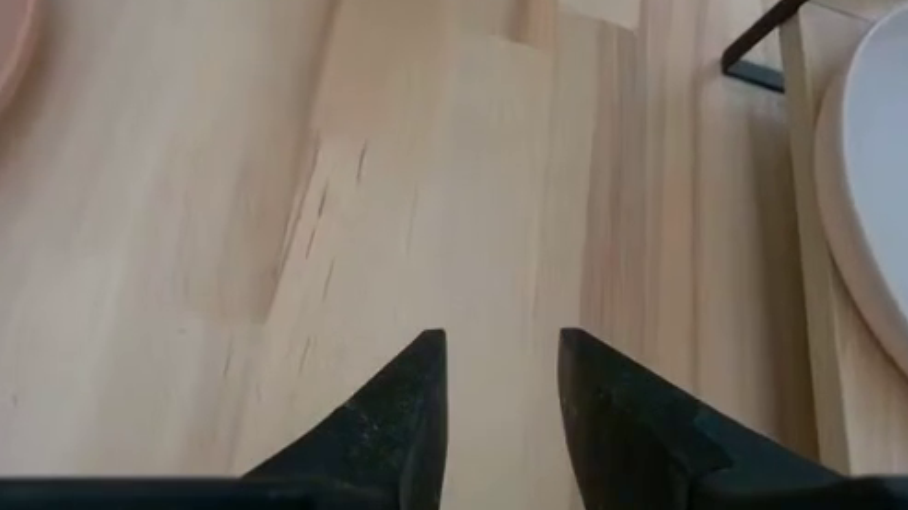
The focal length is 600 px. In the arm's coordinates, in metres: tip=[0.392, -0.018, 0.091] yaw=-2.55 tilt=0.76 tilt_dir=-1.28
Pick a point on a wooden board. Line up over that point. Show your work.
Wooden board: at (888, 431)
Spot straight below the gripper: (404, 407)
Gap right in the picture: about 0.154 m
Gap up in the picture: about -0.009 m
Picture right, in the arm's axes = (cos(yaw), sin(yaw)) = (cos(-2.55), sin(-2.55)) = (-0.830, -0.558)
Picture up, in the arm's axes = (-sin(yaw), cos(yaw)) = (0.558, -0.830)
Move = gap right * picture right + gap up * picture up = 0.154 * (-0.830, -0.558) + (-0.009) * (0.558, -0.830) = (-0.133, -0.078) m
Target = tip + move = (0.392, -0.018) + (-0.133, -0.078) = (0.259, -0.096) m
Distance to move = sqrt((-0.133)^2 + (-0.078)^2) = 0.154 m
Already lined up (within 0.02 m)? 0.154 >= 0.02, so no
